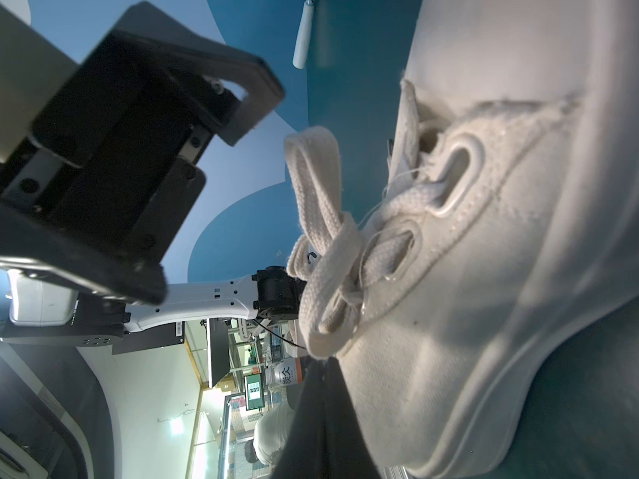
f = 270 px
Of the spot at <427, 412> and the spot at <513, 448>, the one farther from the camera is the spot at <513, 448>.
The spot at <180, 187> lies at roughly 14cm from the camera.
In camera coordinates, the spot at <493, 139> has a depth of 6cm.
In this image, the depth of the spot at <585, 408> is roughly 10cm.
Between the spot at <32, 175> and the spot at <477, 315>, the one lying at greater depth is the spot at <32, 175>.
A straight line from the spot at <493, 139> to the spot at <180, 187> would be 13cm long.
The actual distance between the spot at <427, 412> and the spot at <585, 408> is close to 5cm.
